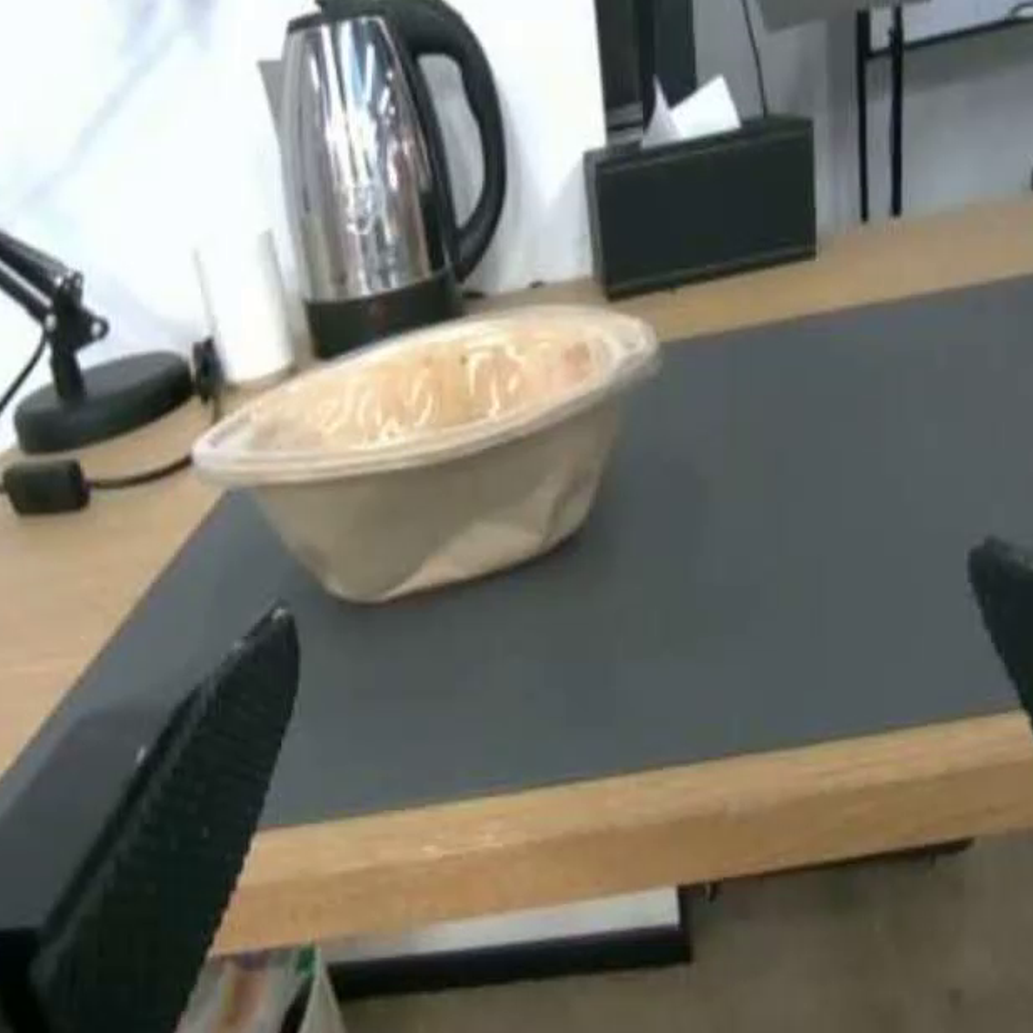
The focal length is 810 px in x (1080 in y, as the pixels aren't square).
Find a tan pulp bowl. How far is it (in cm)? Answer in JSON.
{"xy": [431, 459], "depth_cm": 30.1}
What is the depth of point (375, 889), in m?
0.25
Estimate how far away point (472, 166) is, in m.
0.81
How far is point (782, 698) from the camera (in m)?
0.27
